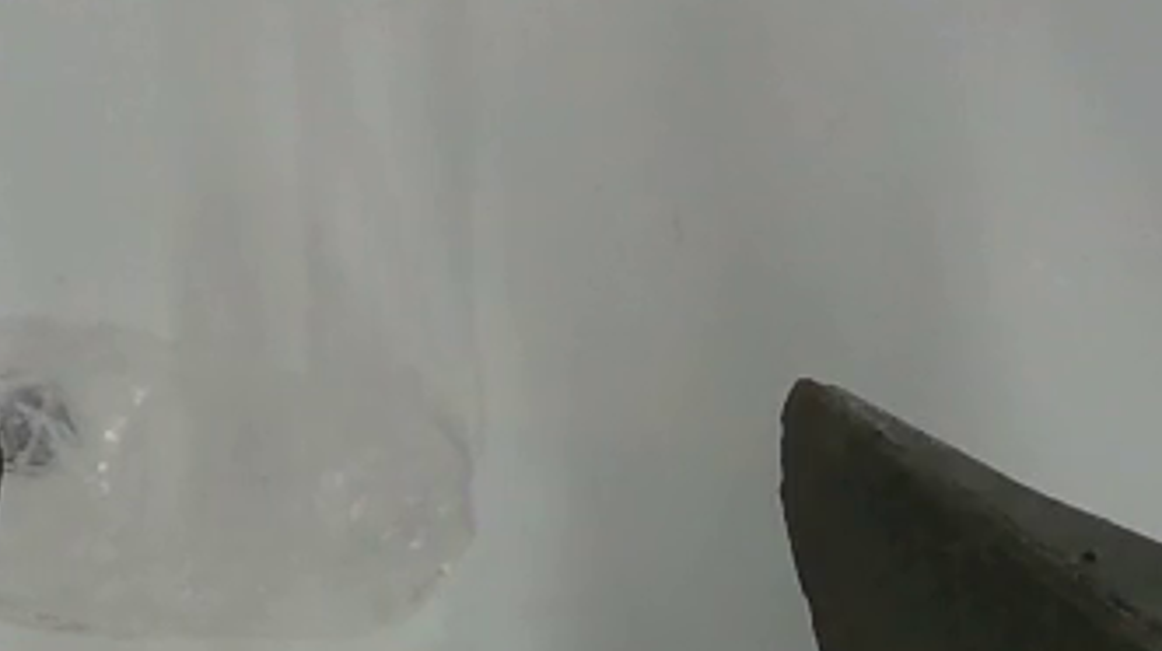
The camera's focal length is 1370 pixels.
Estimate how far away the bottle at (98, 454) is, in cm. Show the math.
Actual size ≈ 9.9 cm
Edges: (79, 627), (112, 328)
Size in the image = √((112 - 79)² + (627 - 328)²) = 301 px
Distance = focal length × actual size / size in the image = 1370 × 9.9 / 301 = 45.1 cm
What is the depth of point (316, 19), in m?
0.460
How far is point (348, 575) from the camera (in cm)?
40.1
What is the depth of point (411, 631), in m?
0.386
